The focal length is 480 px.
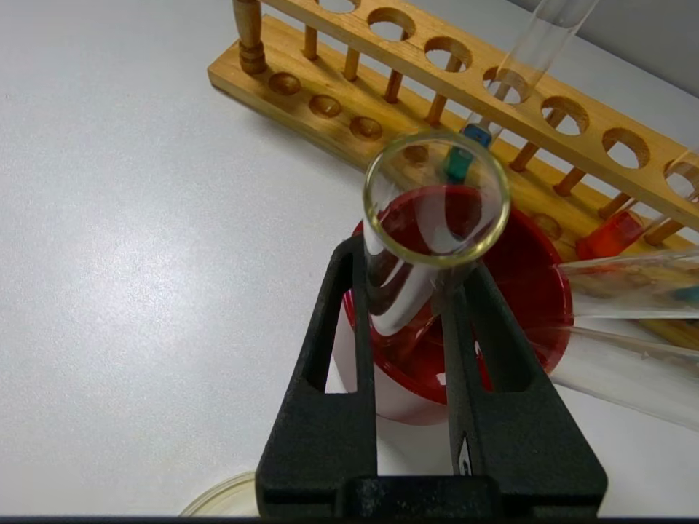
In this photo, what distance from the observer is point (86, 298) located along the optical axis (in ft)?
0.758

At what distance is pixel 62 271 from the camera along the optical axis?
0.773 ft

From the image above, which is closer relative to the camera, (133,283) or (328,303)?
(328,303)

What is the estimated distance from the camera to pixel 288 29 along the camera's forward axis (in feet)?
1.024

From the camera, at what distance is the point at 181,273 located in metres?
0.243

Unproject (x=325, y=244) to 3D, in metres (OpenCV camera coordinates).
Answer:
(-0.013, -0.010, 0.261)

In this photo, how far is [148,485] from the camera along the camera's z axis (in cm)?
20.0

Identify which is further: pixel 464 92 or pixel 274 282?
pixel 274 282

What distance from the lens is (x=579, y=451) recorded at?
8.1 cm

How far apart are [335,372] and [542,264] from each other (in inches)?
4.31

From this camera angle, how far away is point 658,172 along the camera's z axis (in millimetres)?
199

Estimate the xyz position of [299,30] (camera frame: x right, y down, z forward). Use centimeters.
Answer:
(-3.3, -15.2, 31.5)

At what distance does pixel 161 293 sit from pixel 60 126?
122mm

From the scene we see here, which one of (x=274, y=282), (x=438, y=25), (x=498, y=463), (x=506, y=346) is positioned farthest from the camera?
(x=274, y=282)

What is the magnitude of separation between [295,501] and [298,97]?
0.252 metres

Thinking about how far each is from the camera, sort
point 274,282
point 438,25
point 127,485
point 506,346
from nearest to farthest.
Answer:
point 506,346
point 127,485
point 438,25
point 274,282

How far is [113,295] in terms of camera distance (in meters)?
0.234

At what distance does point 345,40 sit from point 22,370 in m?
0.207

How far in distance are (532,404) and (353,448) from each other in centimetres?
3.5

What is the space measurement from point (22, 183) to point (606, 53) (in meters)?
0.413

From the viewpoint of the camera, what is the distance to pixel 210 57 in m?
0.313

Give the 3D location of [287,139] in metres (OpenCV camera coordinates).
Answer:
(-0.037, -0.074, 0.290)

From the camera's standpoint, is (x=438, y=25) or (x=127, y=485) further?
(x=438, y=25)
